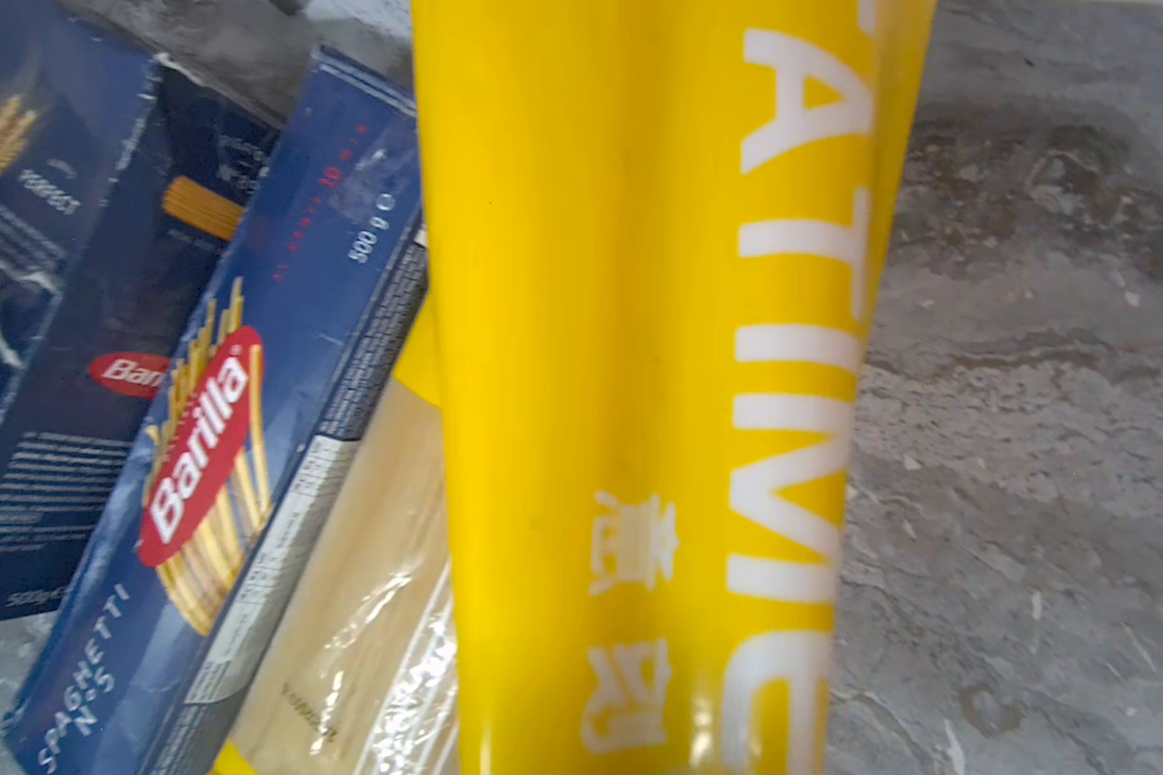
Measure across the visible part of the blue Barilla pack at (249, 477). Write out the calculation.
True size ≈ 7.6 cm
Endpoints: (142, 428), (327, 513)
Size in the image = √((327 - 142)² + (513 - 428)²) = 204 px
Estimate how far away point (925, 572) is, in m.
0.181
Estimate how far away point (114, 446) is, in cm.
23.5
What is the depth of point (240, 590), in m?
0.220
